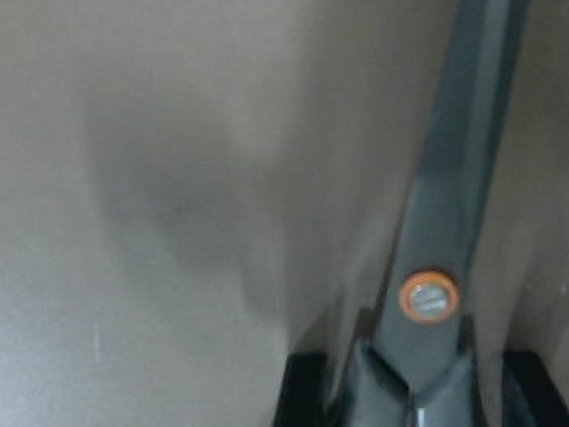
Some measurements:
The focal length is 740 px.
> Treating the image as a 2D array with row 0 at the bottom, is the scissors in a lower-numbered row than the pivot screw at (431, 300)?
No.
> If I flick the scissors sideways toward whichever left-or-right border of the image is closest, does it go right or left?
Right.
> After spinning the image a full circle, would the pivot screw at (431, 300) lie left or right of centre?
Right.
